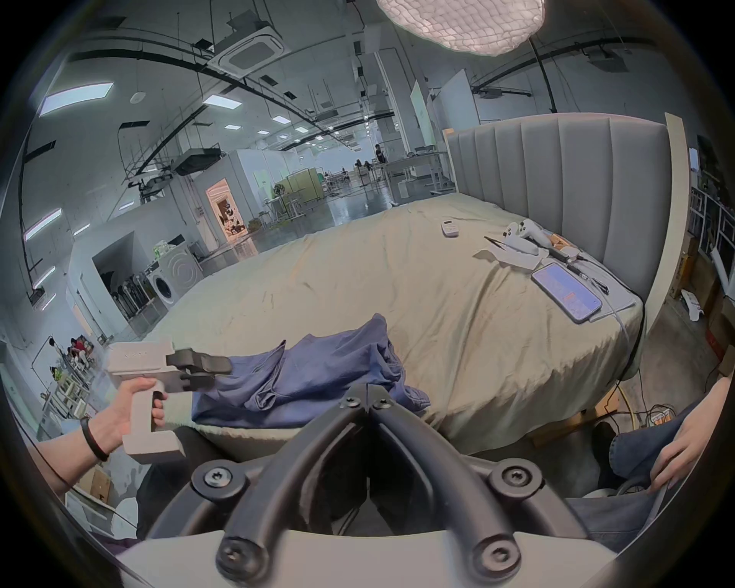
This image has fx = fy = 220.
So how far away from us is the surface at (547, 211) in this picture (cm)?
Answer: 47.4 cm
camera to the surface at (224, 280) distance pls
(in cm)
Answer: 106.6 cm
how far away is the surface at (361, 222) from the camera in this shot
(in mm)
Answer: 1103 mm
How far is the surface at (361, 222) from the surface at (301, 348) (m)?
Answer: 0.875 m
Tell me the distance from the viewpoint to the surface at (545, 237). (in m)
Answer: 0.447 m
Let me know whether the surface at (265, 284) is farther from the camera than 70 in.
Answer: no
